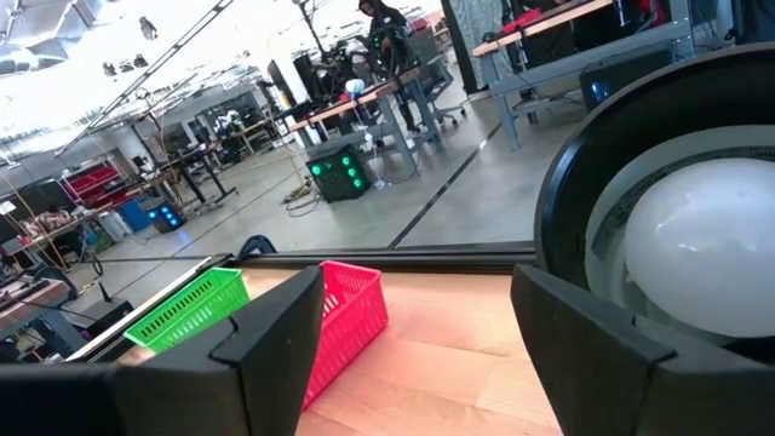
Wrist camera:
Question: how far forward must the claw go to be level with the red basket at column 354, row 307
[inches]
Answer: About 8.5 inches along the axis.

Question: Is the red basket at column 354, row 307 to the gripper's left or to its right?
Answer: Left!

